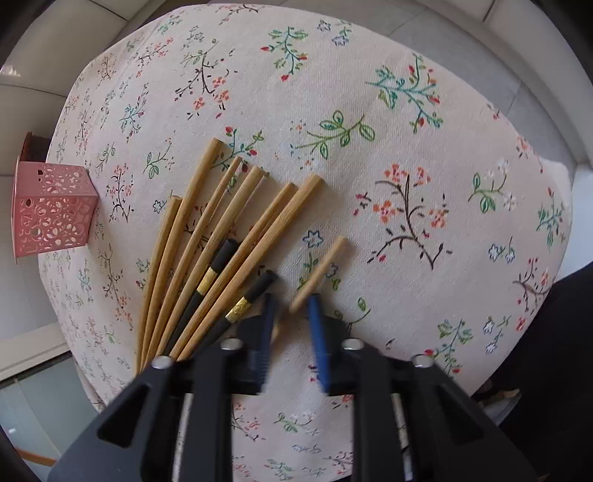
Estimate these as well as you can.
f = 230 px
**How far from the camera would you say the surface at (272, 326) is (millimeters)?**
approx. 97 millimeters

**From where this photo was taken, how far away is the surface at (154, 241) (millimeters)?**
approx. 146 millimeters

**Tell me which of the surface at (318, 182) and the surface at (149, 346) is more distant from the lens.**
the surface at (149, 346)

